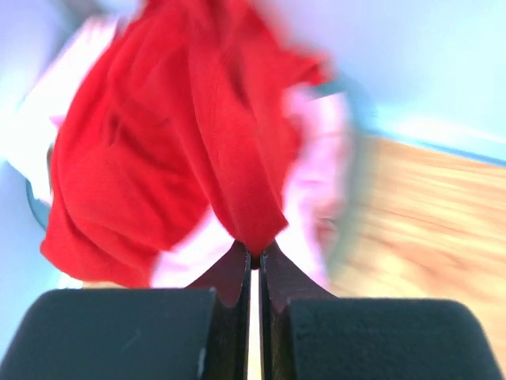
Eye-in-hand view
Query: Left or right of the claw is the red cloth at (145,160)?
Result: Left, no doubt.
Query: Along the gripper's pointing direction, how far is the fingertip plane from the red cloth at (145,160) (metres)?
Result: 0.105 m or so.
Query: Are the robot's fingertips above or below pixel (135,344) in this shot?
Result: The robot's fingertips appear above pixel (135,344) in the shot.
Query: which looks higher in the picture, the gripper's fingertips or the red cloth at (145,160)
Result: The red cloth at (145,160) is higher in the picture.
